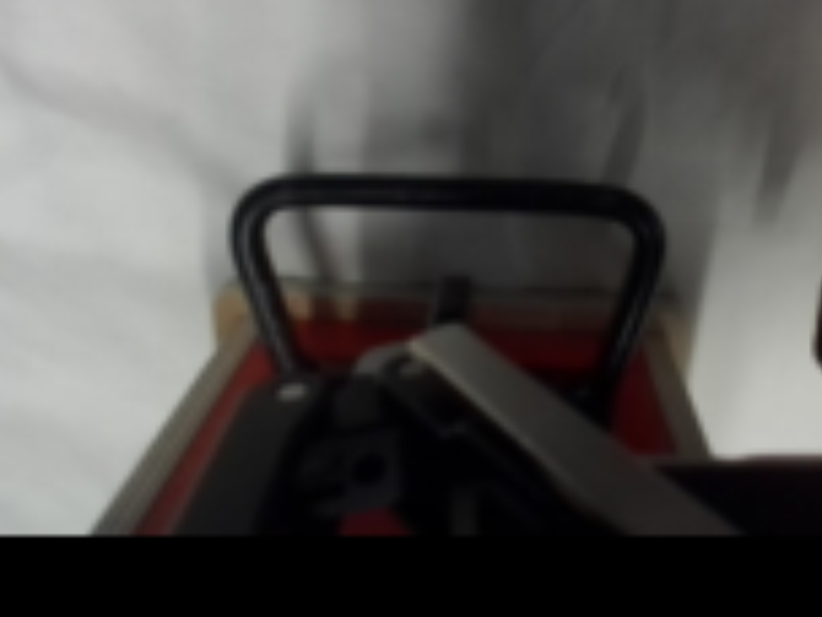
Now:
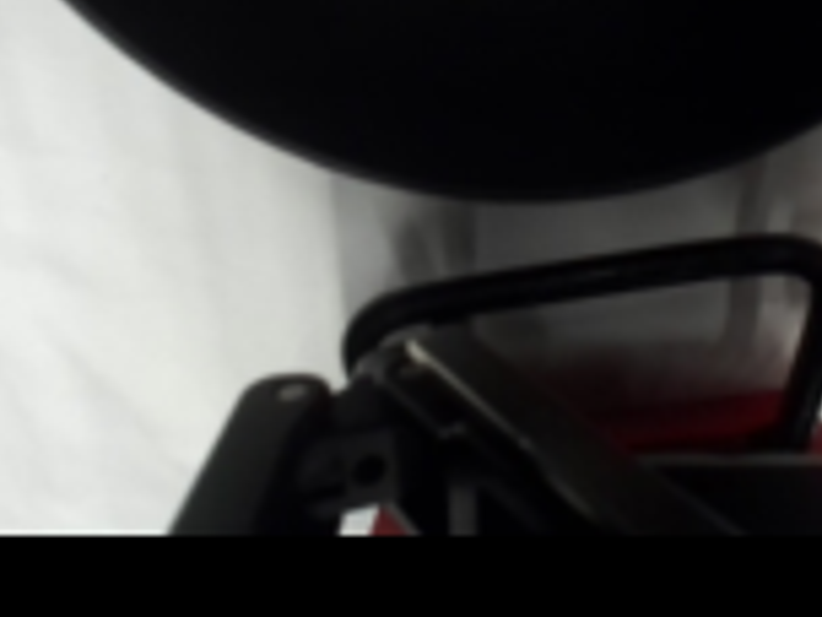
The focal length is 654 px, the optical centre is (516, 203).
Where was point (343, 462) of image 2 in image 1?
on the gripper
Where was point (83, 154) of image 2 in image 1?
out of view
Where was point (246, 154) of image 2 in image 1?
out of view
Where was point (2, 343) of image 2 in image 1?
out of view
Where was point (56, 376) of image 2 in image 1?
out of view
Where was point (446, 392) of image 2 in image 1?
on the gripper
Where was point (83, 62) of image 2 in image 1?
out of view
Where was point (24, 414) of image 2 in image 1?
out of view
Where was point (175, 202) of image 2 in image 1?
out of view
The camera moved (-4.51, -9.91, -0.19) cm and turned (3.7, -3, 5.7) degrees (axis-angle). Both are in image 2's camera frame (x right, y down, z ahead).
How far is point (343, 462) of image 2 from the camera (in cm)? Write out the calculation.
In image 1: it moves with the camera, so can't triangulate
Estimated depth: about 10.2 cm
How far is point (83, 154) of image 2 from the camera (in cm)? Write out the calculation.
In image 1: out of view, so can't triangulate
Estimated depth: about 16.8 cm
